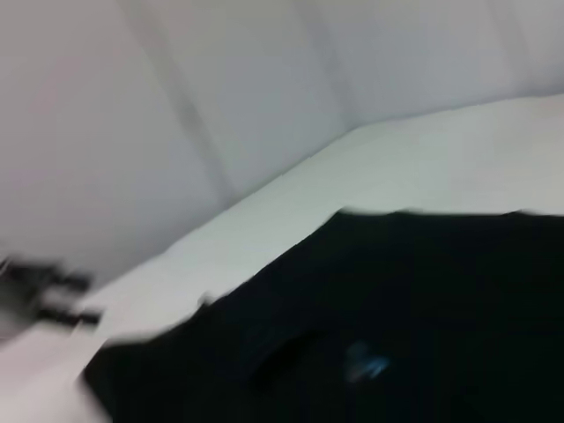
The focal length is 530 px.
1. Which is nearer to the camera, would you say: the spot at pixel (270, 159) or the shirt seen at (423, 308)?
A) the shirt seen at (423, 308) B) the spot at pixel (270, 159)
A
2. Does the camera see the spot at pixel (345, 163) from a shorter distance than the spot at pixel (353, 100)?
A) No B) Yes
B
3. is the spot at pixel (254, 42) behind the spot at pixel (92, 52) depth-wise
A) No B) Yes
B
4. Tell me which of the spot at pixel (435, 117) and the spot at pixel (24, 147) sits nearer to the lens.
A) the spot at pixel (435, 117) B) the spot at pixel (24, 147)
B
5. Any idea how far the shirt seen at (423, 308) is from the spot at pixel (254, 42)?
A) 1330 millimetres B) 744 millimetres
B
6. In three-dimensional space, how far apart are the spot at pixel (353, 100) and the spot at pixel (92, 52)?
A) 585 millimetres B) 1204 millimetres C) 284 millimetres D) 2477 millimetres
A
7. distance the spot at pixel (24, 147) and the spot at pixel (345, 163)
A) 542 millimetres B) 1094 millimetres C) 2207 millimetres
A
